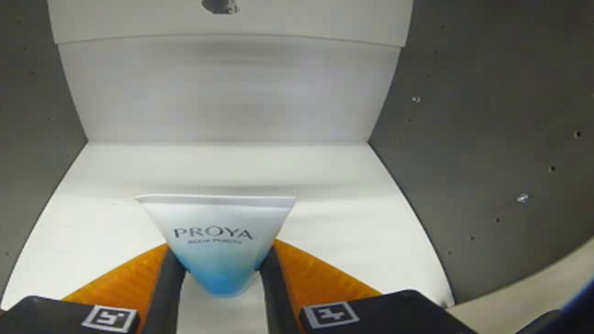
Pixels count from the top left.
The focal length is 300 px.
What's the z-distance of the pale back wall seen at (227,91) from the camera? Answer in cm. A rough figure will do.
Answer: approximately 31 centimetres
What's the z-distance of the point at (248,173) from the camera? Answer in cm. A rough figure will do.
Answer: approximately 31 centimetres
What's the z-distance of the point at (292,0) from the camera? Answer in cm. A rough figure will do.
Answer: approximately 25 centimetres
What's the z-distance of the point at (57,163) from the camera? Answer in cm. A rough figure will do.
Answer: approximately 24 centimetres
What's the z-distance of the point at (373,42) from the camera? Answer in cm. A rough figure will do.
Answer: approximately 30 centimetres
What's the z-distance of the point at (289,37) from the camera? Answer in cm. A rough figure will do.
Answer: approximately 28 centimetres
